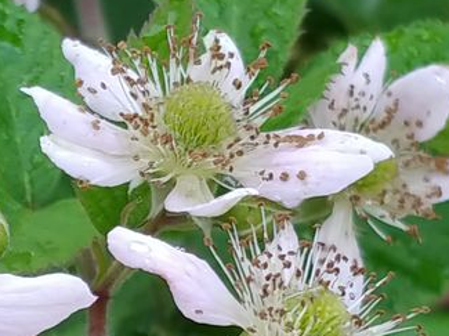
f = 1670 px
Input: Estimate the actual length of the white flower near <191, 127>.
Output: 32 mm
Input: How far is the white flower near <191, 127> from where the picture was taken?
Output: 145 mm
